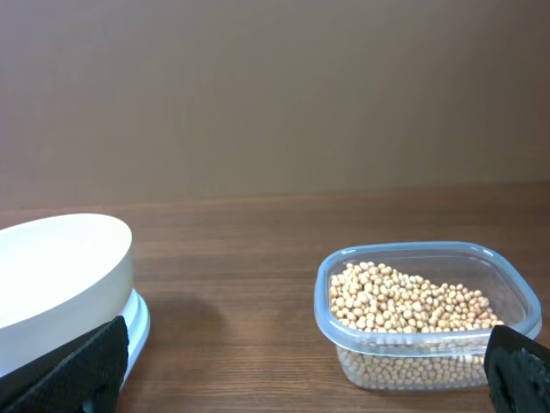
Q: Is the white bowl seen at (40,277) at a distance of less than 500 mm from the tips of the gripper fingers? Write 1 for yes and 0 for no.
A: 1
